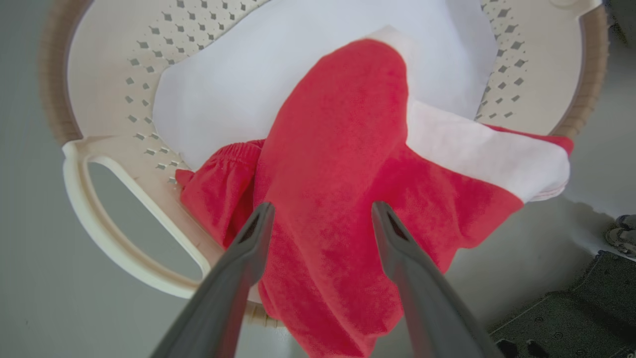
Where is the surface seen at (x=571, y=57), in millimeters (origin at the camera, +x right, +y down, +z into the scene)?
(156, -82, 139)

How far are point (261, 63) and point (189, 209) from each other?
0.139 m

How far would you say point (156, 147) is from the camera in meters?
0.185

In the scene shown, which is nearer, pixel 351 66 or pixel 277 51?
pixel 351 66

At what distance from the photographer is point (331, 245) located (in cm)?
12.9

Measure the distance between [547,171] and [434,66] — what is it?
13.5 centimetres

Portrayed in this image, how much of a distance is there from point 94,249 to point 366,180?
368 millimetres

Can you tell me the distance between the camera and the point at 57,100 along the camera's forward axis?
0.125 meters

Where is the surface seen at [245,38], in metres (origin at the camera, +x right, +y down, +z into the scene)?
(-0.065, -0.134, 0.209)

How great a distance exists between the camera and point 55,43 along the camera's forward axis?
12.2 cm

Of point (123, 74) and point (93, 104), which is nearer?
point (93, 104)

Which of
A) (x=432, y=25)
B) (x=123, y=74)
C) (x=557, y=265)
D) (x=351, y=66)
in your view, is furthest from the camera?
(x=557, y=265)

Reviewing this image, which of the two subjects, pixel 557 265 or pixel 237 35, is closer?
pixel 237 35

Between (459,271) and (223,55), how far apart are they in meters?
0.388

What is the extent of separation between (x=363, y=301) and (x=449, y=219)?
0.067 meters

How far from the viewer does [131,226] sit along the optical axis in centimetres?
29.4

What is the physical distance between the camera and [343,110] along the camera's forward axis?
0.125 meters

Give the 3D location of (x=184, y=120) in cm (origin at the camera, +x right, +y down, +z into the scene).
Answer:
(-11.7, -6.1, 20.8)

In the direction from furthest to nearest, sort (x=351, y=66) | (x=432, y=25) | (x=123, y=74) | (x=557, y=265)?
(x=557, y=265) → (x=432, y=25) → (x=123, y=74) → (x=351, y=66)

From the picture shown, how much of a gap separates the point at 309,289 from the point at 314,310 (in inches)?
0.51

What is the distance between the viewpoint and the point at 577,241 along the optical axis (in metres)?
0.335

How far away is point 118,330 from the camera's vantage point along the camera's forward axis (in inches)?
12.87

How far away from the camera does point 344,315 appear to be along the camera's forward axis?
134mm
